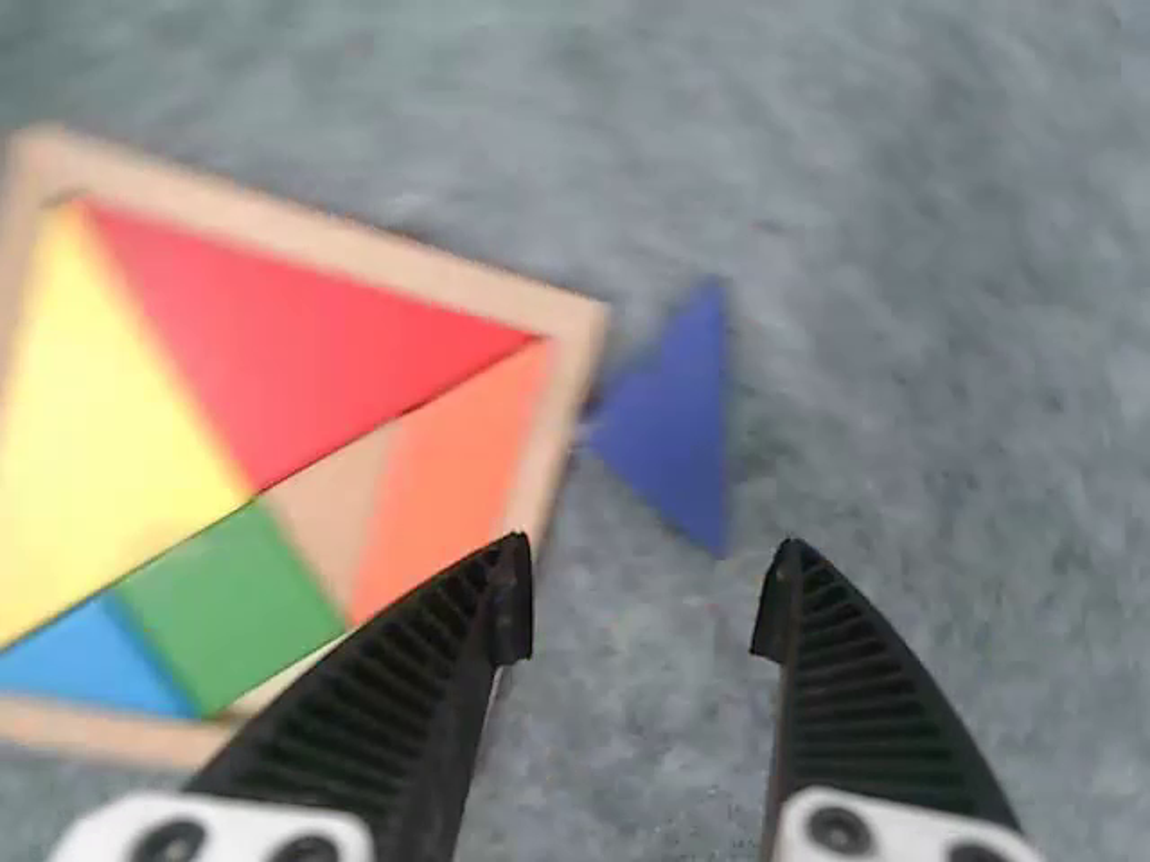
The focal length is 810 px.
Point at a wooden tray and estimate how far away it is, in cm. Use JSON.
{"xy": [572, 331], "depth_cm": 18.6}
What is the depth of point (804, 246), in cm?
19.6
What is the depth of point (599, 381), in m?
0.193
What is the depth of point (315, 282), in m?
0.176
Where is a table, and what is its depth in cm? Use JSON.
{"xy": [935, 216], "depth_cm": 20.0}
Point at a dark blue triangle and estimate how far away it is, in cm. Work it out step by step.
Position in the image: (674, 422)
Edge pixels: (590, 415), (727, 417)
Size in the image = sqrt((727 - 590)**2 + (417 - 415)**2) = 137 px
True size ~ 3.4 cm
Distance from the camera = focal length * true size / size in the image = 810 * 3.4 / 137 = 20.1 cm
